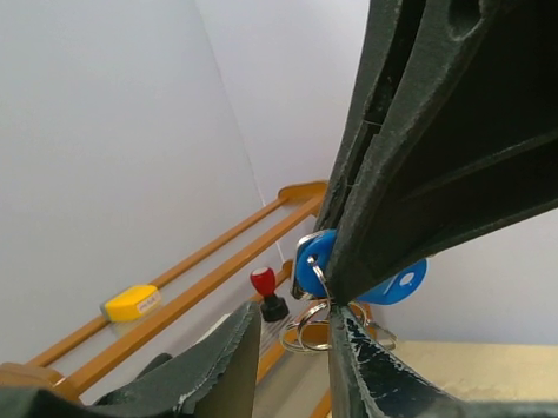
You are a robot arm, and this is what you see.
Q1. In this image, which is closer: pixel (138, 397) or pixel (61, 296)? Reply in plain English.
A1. Pixel (138, 397), I think.

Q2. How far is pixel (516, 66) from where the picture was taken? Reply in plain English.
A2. That's 10.1 cm.

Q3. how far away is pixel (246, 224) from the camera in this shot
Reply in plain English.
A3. It's roughly 68.3 cm from the lens.

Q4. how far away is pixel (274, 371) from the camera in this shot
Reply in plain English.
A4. Roughly 80.4 cm from the viewpoint.

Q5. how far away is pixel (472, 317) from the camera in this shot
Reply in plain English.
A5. Looks like 73.3 cm.

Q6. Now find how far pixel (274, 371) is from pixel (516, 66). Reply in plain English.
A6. Approximately 77.5 cm.

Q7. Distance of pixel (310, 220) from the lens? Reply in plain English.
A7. Around 77.2 cm.

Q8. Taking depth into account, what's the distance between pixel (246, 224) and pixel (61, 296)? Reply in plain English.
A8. ~25.7 cm

